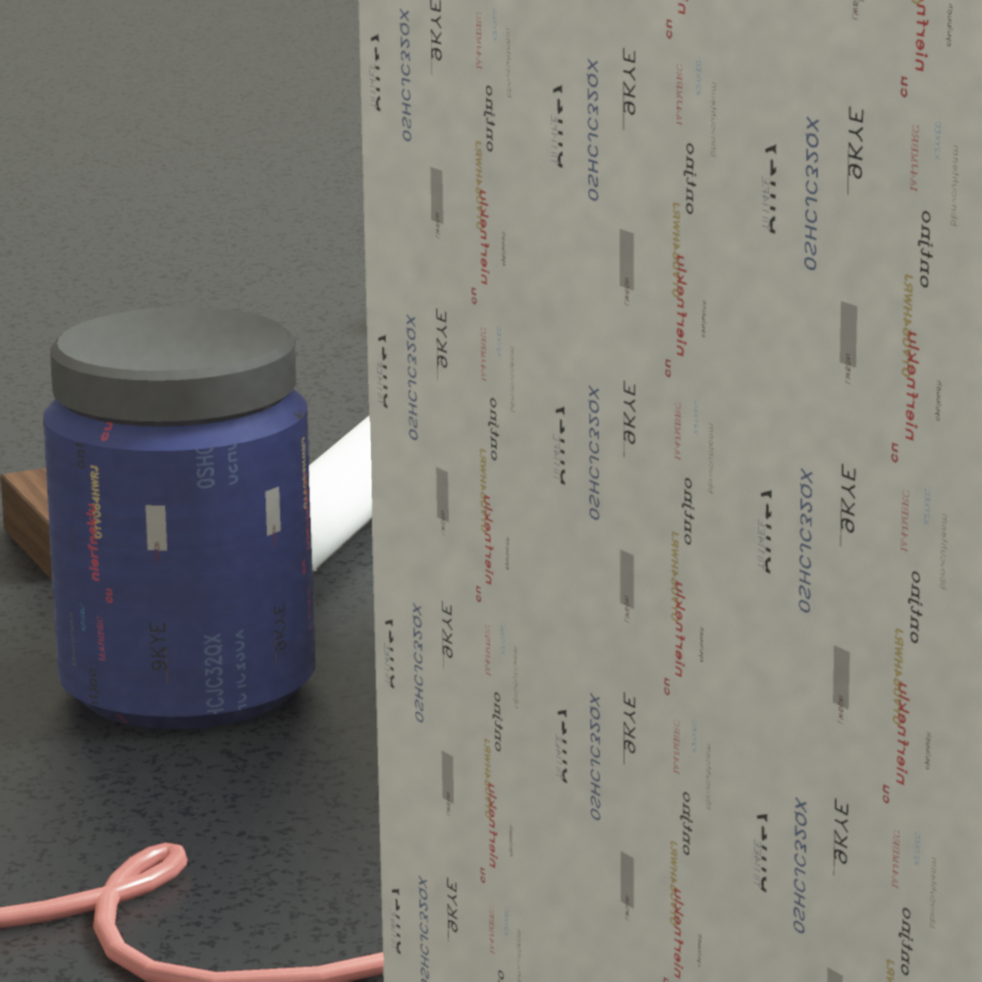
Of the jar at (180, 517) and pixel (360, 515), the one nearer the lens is the jar at (180, 517).
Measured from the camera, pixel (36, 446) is 1.146 meters away.
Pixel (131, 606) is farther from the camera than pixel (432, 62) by 0.246 meters.
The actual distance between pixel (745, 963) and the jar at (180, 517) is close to 0.304 meters.
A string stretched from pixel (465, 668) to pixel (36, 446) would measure 0.489 meters.
